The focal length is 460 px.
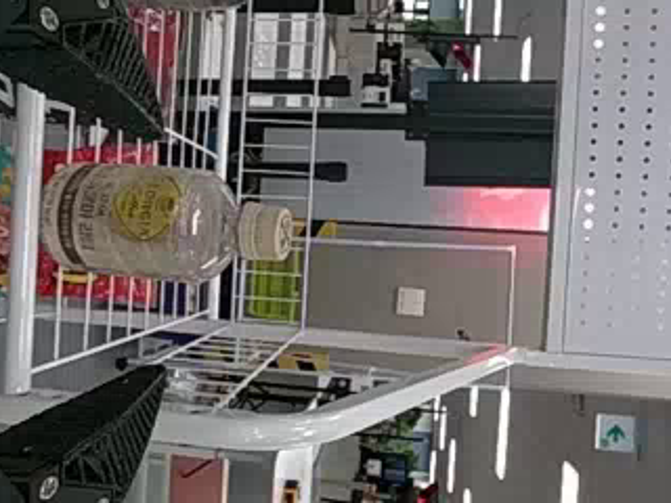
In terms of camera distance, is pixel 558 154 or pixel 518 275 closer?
pixel 558 154

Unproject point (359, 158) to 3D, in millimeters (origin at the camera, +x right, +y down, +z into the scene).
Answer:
(115, -440, 2143)

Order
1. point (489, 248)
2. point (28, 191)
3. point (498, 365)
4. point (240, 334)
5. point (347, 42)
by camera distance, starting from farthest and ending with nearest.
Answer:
point (347, 42) > point (489, 248) > point (240, 334) > point (498, 365) > point (28, 191)

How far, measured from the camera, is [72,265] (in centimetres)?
25.0

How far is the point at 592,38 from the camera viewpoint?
1.417 feet

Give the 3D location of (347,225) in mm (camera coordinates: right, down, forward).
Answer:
(56, -124, 2163)

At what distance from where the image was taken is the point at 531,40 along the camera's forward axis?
547.3 centimetres

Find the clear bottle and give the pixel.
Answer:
(145, 221)

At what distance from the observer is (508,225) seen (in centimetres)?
203.4

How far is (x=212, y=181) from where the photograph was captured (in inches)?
9.74

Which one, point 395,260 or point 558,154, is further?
point 395,260

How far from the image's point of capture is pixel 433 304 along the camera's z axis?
2051 millimetres

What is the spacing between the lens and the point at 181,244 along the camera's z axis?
0.229 metres

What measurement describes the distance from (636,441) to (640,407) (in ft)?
0.651

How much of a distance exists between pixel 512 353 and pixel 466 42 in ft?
22.011

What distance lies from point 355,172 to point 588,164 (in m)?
1.743

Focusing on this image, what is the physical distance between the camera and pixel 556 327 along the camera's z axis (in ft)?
1.431

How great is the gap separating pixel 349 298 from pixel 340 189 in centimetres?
51.4
